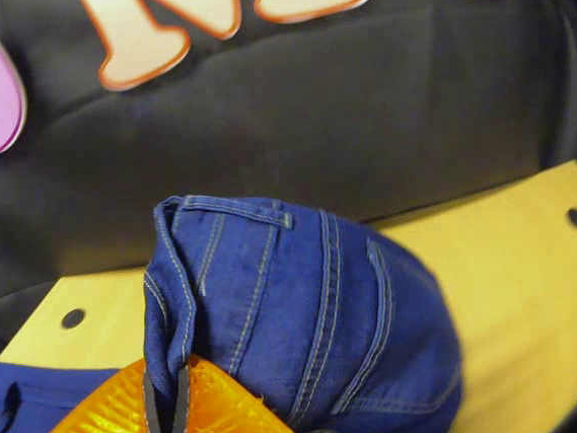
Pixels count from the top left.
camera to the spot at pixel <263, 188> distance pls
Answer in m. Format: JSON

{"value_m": 0.419}

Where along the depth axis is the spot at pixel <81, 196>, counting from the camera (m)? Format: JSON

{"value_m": 0.407}

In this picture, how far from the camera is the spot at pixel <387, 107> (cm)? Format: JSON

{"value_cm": 36.8}

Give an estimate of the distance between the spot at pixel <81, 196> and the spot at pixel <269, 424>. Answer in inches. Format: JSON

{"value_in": 18.0}

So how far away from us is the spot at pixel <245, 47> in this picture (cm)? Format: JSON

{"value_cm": 32.0}

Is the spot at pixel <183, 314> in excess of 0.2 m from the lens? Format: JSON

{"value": false}

